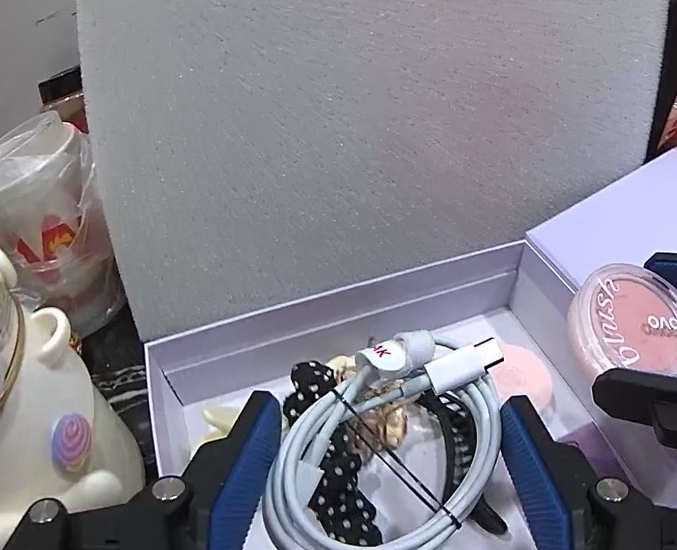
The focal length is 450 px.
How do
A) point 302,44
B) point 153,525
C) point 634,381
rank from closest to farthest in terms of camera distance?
point 153,525, point 634,381, point 302,44

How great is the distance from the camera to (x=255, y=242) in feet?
0.819

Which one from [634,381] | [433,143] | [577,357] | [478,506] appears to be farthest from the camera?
[433,143]

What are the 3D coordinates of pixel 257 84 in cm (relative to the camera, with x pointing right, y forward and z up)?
(-4.2, 20.7, 9.4)

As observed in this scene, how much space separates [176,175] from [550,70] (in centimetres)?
21.3

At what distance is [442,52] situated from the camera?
0.204 metres

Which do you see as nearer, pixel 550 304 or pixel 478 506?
pixel 478 506

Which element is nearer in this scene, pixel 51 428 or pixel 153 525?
pixel 153 525

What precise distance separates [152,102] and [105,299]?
0.483 ft

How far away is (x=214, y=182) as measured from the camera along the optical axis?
0.754ft

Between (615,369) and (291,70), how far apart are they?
19.1 centimetres

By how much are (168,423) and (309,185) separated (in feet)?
0.462

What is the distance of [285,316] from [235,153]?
0.088 m

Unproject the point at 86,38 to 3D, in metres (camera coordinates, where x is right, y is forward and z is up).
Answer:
(-0.135, 0.182, 0.122)

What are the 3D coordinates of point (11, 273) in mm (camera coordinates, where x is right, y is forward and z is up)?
(-125, 136, 2)

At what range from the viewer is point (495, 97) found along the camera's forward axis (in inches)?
8.58

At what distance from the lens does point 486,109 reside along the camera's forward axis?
22.2 centimetres

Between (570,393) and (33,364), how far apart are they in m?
0.266

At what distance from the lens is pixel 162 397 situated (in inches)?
7.80

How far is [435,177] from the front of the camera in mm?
241

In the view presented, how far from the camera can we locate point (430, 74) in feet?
0.689

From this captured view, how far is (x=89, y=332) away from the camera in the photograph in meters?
0.280

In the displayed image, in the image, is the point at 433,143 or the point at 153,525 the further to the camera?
the point at 433,143
